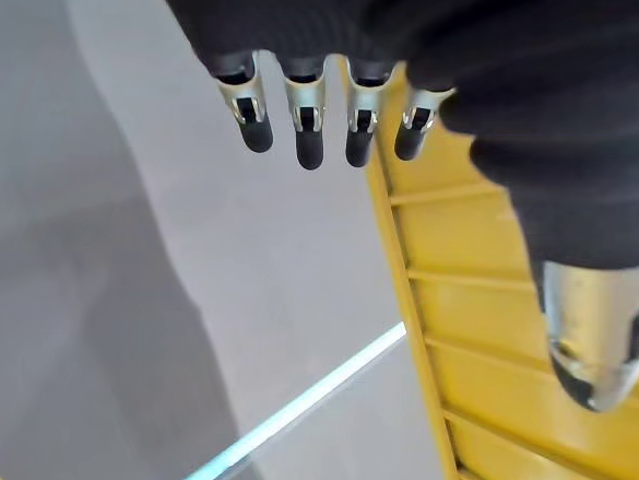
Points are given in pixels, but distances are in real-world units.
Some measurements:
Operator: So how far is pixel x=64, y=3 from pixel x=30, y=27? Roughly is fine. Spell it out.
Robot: Fifty-seven millimetres
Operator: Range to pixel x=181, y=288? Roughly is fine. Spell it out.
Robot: Five hundred eighty-five millimetres
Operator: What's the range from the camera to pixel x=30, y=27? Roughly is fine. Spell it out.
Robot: Four hundred seventy-nine millimetres
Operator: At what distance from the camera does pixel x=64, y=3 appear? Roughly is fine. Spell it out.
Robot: Four hundred ninety-two millimetres
